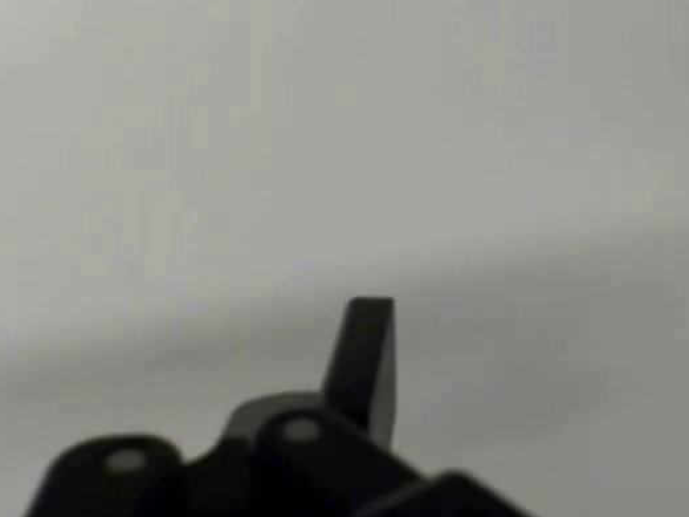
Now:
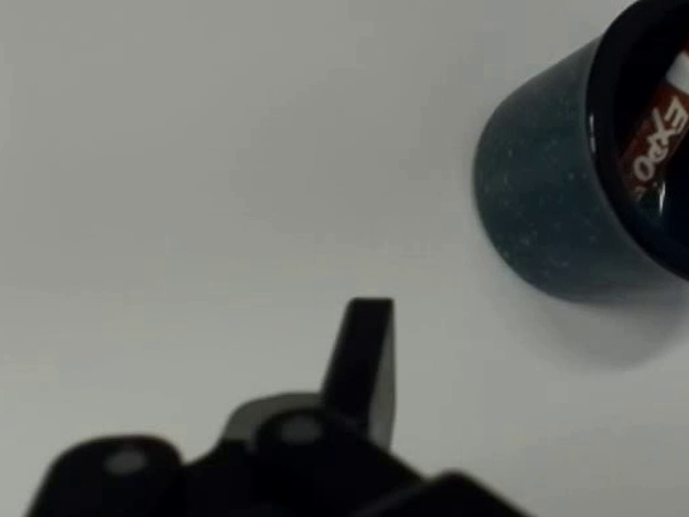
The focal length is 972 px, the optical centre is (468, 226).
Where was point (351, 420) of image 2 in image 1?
on the gripper
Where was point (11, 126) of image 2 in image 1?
out of view
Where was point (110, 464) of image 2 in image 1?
on the gripper
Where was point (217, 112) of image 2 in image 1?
out of view
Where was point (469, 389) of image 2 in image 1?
out of view
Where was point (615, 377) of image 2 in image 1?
out of view
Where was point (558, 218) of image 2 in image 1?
out of view
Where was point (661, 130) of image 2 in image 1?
out of view
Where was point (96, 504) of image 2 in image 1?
on the gripper
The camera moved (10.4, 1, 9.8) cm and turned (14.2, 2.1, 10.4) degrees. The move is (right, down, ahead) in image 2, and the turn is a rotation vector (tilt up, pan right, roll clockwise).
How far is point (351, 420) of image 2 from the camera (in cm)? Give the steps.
Match in image 1: it moves with the camera, so can't triangulate
Depth by eye ≈ 12.3 cm
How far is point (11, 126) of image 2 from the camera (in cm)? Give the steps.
Match in image 1: out of view, so can't triangulate
Depth by eye ≈ 31.7 cm
